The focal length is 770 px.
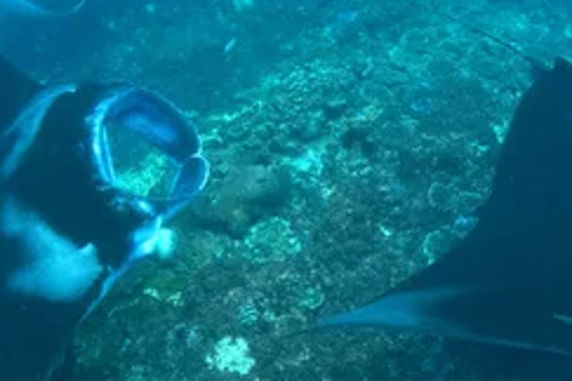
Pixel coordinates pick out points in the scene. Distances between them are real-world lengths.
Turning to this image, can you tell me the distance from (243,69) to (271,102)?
6.15 feet

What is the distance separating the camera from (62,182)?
3.69 metres

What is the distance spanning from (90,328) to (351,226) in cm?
157

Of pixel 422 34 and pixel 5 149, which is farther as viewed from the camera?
pixel 422 34

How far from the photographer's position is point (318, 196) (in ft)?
15.2

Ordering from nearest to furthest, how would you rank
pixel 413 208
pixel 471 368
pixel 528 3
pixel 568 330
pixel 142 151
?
pixel 568 330 < pixel 471 368 < pixel 413 208 < pixel 142 151 < pixel 528 3

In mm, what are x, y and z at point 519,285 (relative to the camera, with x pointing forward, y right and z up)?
(3242, 1001, -409)

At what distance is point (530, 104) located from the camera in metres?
4.45

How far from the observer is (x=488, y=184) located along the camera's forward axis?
4.77m

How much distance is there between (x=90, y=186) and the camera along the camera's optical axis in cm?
362

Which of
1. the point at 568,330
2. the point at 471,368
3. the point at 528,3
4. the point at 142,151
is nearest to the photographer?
the point at 568,330

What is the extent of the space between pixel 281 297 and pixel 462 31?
3.52m

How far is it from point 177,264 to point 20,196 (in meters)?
0.96

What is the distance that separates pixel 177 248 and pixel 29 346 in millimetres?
1277

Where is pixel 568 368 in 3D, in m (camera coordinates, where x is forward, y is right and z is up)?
(3.89, 1.47, -0.93)

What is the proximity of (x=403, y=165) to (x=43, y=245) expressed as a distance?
2.30 metres

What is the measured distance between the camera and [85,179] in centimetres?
366

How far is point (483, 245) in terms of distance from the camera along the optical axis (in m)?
3.53

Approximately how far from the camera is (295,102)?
5355 millimetres

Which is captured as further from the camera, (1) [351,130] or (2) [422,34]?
(2) [422,34]

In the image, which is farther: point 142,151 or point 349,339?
point 142,151

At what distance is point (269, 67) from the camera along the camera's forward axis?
685 cm

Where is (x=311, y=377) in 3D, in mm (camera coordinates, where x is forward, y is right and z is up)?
(3909, 134, -973)
